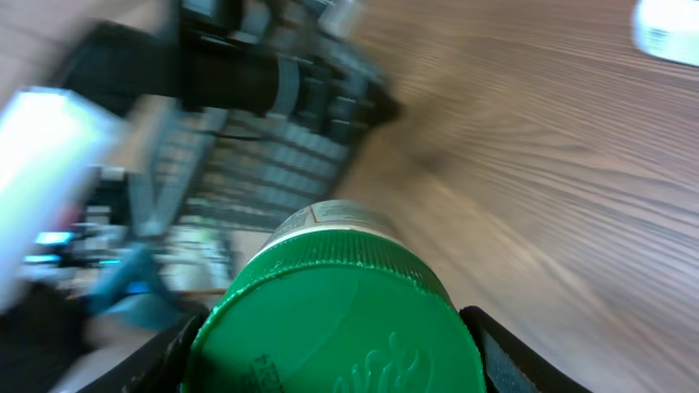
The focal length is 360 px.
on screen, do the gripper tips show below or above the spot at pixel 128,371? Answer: above
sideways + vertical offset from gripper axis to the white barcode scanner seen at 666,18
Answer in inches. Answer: right: 11.0 inches, up: 3.3 inches
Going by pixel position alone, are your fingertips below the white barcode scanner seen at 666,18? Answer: yes
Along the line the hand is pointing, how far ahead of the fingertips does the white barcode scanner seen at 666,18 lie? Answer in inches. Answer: 10.8 inches
